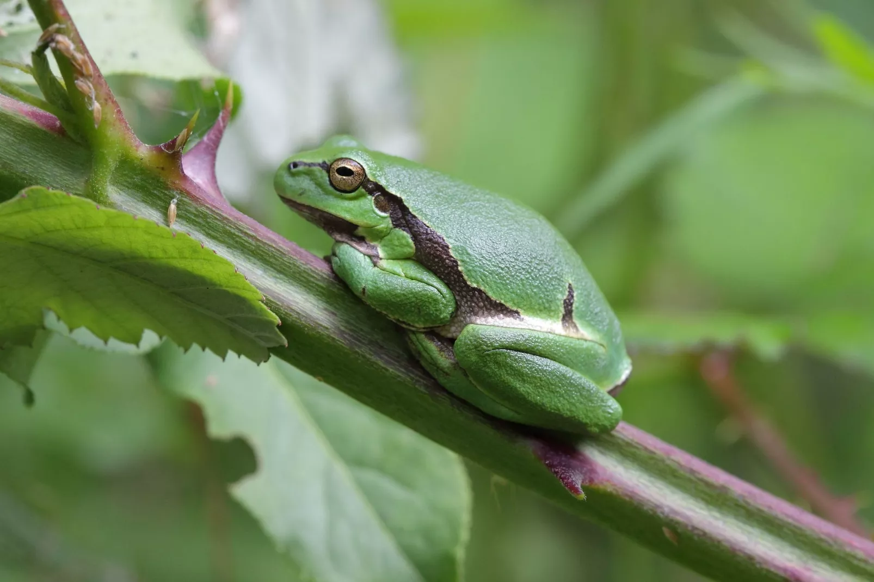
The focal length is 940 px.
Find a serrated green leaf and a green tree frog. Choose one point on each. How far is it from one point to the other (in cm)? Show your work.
Serrated green leaf: pixel (332, 474), depth ≈ 9.1 cm
Green tree frog: pixel (468, 286), depth ≈ 9.1 cm
Difference across the image ≈ 2.2 cm
Depth difference = 9.1 - 9.1 = 0.0 cm
Distance = √(difference across the image² + depth difference²) = √(2.2² + 0.0²) = 2.2 cm
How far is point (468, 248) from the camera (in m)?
0.091
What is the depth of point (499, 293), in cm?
9.1
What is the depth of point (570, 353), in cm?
9.0
